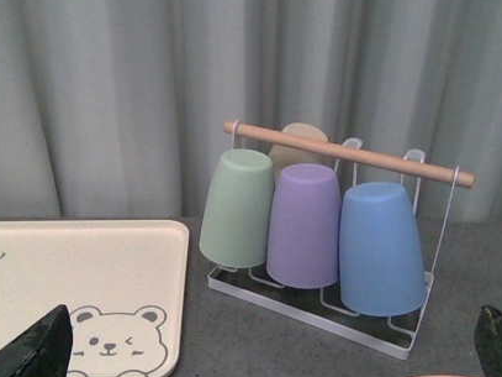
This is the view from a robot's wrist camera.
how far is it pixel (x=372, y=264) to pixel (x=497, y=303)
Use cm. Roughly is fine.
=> Somewhere around 22 centimetres.
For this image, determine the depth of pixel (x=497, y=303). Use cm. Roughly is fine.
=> Pixel (x=497, y=303) sits about 55 centimetres away.
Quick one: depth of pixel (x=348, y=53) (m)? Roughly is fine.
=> About 0.64 metres.
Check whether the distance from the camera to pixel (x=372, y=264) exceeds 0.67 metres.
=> no
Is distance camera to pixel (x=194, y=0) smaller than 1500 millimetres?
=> yes
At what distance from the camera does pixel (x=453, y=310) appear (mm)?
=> The camera is 539 millimetres from pixel (x=453, y=310).
